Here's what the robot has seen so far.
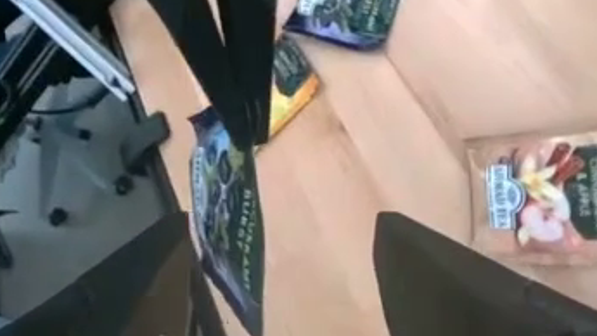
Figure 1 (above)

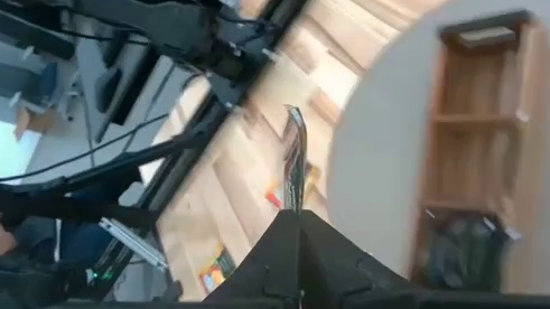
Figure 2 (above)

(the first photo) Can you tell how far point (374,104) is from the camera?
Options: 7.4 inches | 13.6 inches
13.6 inches
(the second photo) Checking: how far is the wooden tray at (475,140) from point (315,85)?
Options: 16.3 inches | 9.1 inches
9.1 inches
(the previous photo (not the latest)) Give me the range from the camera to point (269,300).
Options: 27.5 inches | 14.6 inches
14.6 inches
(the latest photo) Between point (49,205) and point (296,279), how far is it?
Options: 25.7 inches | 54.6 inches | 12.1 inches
25.7 inches
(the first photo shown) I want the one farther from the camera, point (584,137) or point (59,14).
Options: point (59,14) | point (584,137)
point (59,14)
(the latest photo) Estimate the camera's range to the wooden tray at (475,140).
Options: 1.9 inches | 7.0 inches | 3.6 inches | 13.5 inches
13.5 inches
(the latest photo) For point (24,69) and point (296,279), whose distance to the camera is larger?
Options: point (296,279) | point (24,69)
point (24,69)
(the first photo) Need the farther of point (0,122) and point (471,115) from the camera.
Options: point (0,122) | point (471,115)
point (0,122)
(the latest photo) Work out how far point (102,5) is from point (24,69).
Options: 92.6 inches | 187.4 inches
187.4 inches
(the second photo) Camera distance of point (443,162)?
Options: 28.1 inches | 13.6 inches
13.6 inches
